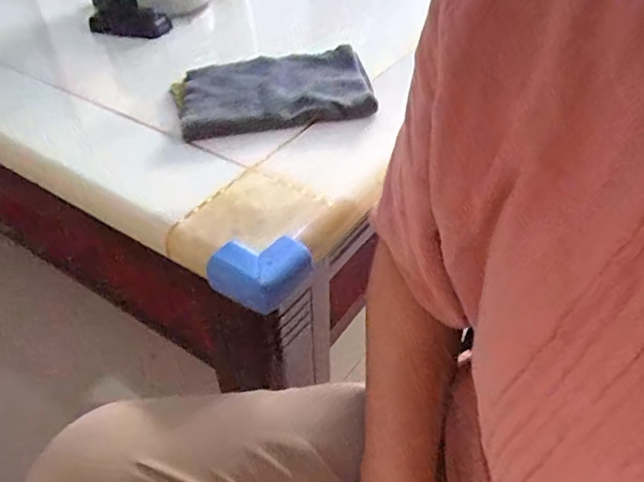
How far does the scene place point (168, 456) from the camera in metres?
0.344

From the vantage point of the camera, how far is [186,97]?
61.9 cm

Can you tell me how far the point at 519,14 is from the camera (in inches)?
8.17

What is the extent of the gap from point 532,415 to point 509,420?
0.046 feet

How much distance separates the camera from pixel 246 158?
0.543m

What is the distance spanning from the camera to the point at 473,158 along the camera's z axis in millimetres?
233

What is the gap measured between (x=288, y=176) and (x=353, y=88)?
159 millimetres

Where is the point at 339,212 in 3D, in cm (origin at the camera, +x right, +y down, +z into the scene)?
(1.5, -2.5, 49.0)

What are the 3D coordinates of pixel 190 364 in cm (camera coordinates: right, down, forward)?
(-25.5, 24.1, 107.7)

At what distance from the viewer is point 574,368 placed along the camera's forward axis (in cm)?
22.1

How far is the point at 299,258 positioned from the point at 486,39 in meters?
0.242

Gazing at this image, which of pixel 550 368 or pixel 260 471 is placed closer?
pixel 550 368

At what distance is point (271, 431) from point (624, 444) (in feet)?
0.778

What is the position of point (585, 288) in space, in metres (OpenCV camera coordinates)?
(0.101, 0.018, 0.212)

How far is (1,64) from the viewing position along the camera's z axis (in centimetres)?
70.8

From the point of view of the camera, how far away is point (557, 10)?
7.89 inches

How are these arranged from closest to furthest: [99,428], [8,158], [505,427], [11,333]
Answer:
1. [505,427]
2. [99,428]
3. [8,158]
4. [11,333]

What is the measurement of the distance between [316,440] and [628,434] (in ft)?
0.743

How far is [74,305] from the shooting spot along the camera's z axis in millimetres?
1133

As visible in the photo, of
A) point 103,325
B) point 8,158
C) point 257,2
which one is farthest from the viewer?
point 103,325

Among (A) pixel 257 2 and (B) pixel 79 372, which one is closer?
(A) pixel 257 2

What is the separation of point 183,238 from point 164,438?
0.174 metres

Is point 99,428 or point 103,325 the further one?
point 103,325
